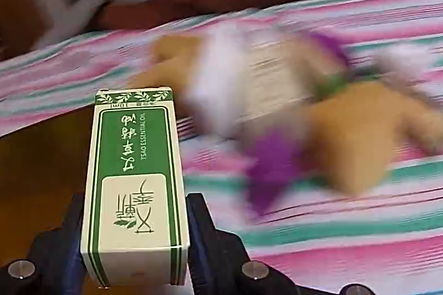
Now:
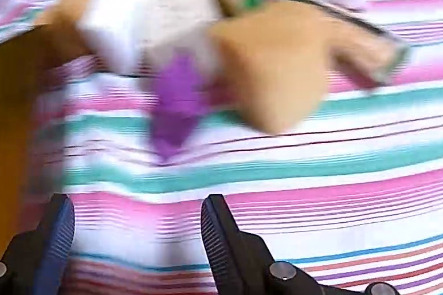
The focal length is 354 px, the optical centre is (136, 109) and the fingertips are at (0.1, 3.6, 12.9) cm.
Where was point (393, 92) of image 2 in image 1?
out of view
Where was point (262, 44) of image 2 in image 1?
[343, 121]
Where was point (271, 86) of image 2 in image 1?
[349, 156]
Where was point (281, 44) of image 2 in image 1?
[359, 121]
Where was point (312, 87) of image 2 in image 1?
[381, 157]
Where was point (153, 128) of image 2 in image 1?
[248, 190]
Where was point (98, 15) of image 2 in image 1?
[202, 87]
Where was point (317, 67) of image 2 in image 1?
[387, 139]
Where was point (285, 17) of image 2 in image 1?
[362, 96]
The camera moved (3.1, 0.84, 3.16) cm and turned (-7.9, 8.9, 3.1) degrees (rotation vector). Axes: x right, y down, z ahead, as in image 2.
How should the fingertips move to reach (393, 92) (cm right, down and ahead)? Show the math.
In image 1: out of view, so can't triangulate
Depth ≈ 18.6 cm
Right of the camera ≈ 16.8 cm
Down from the camera ≈ -1.2 cm
Offset = (right, down, depth) − fingertips = (16.8, -1.2, 18.6) − (0.1, 3.6, 12.9) = (16.7, -4.8, 5.7) cm
Would the fingertips close on that exact spot? no
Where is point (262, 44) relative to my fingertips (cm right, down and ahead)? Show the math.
In image 1: (343, 121)
Lens distortion: too large to triangulate
Depth ≈ 16.6 cm
Right of the camera ≈ 6.3 cm
Down from the camera ≈ -3.2 cm
Offset = (right, down, depth) − fingertips = (6.3, -3.2, 16.6) − (0.1, 3.6, 12.9) = (6.2, -6.8, 3.7) cm
Would the fingertips close on that exact spot? no
